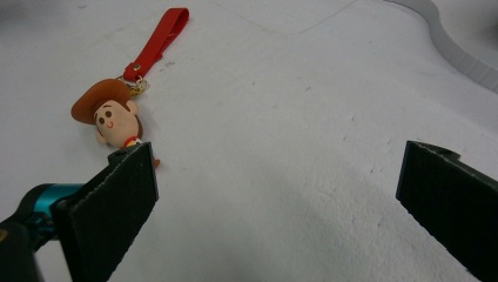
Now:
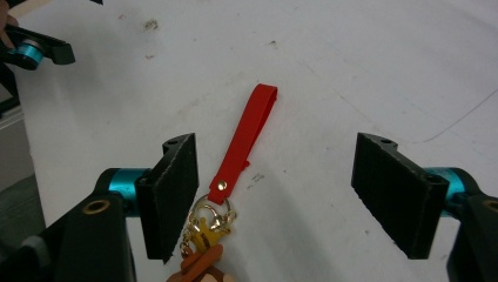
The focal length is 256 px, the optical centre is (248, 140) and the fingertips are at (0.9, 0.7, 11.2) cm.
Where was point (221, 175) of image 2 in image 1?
[137, 62]
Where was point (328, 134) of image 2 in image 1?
[227, 36]
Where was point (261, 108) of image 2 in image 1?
[172, 20]
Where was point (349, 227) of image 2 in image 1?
[239, 81]
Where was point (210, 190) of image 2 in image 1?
[126, 70]
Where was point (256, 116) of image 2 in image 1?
[168, 26]
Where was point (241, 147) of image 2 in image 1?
[155, 45]
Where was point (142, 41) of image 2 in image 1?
out of view
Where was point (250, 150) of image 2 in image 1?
[164, 49]
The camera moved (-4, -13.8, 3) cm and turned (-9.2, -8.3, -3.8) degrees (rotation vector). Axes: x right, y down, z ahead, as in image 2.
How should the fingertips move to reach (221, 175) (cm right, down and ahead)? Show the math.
In image 1: (137, 62)
Lens distortion: small
Corrected for the turn = (137, 62) rotated by (9.2, 8.3, 3.8) degrees = (180, 13)
Disparity in y = 13 - 175 = -162 px
Pixels from centre = 13 - 140 = -127 px
Depth = (focal length × move down - pixels from centre × move ahead) / disparity = (256 × (-13.8) - (-127) × 3) / (-162) = (-3532.8 - (-381)) / (-162) = -3151.8 / (-162) = 19.5 cm
Right of the camera = (x - centre x) × depth / focal length = (221 - 248) × 19.5 / 256 = -2.1 cm
Down from the camera = (y - centre y) × depth / focal length = (175 - 140) × 19.5 / 256 = 2.7 cm
From the fingertips = (right, down, depth) - fingertips = (-2.1, 2.7, 19.5) - (0.9, 0.7, 11.2) = (-3.0, 2.0, 8.3) cm
Is that point where the fingertips would close? no
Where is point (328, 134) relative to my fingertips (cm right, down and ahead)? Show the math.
In image 1: (227, 36)
Lens distortion: small
Corrected for the turn = (227, 36) rotated by (9.2, 8.3, 3.8) degrees = (273, -16)
Disparity in y = -16 - 134 = -150 px
Pixels from centre = -16 - 140 = -156 px
Depth = (focal length × move down - pixels from centre × move ahead) / disparity = (256 × (-13.8) - (-156) × 3) / (-150) = (-3532.8 - (-468)) / (-150) = -3064.8 / (-150) = 20.4 cm
Right of the camera = (x - centre x) × depth / focal length = (328 - 248) × 20.4 / 256 = 6.4 cm
Down from the camera = (y - centre y) × depth / focal length = (134 - 140) × 20.4 / 256 = -0.5 cm
From the fingertips = (right, down, depth) - fingertips = (6.4, -0.5, 20.4) - (0.9, 0.7, 11.2) = (5.5, -1.2, 9.2) cm
Is that point where the fingertips would close? no
